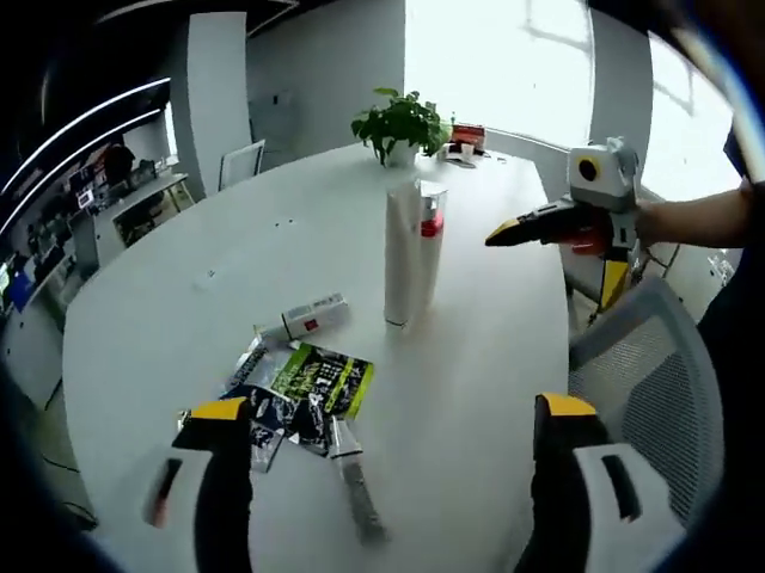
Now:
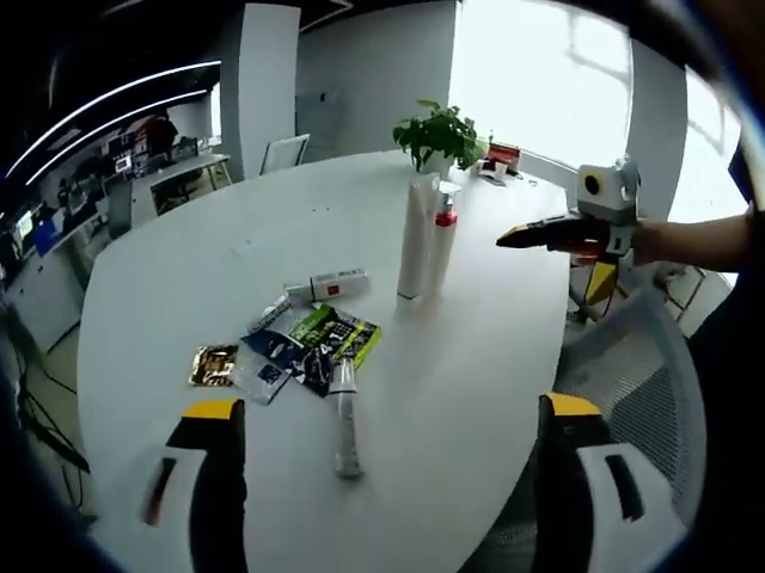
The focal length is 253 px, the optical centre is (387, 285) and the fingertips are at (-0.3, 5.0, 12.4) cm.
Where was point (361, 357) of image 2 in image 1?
[357, 403]
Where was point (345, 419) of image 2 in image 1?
[354, 483]
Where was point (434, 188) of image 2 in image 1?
[416, 193]
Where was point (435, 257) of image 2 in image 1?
[423, 273]
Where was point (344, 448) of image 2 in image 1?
[358, 513]
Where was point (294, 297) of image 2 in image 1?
[268, 340]
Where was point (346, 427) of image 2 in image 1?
[356, 492]
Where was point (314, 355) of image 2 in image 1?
[304, 407]
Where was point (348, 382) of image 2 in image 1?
[350, 441]
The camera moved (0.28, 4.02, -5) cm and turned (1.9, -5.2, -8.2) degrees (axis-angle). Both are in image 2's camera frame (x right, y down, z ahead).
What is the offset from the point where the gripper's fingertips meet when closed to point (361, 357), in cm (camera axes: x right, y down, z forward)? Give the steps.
Match in image 1: (357, 403)
Lens distortion: too large to triangulate
Depth by eye ~ 28.6 cm
Right of the camera ~ -3.0 cm
Down from the camera ~ 8.4 cm
Offset = (right, down, depth) - fingertips = (-3.0, 8.4, 28.6) - (-0.3, 5.0, 12.4) = (-2.7, 3.4, 16.2) cm
Between the fingers? no
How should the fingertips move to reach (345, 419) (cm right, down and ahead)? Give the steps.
Match in image 1: (354, 483)
Lens distortion: too large to triangulate
Depth by eye ~ 19.9 cm
Right of the camera ~ -3.7 cm
Down from the camera ~ 11.9 cm
Offset = (right, down, depth) - fingertips = (-3.7, 11.9, 19.9) - (-0.3, 5.0, 12.4) = (-3.4, 6.9, 7.5) cm
Between the fingers? no
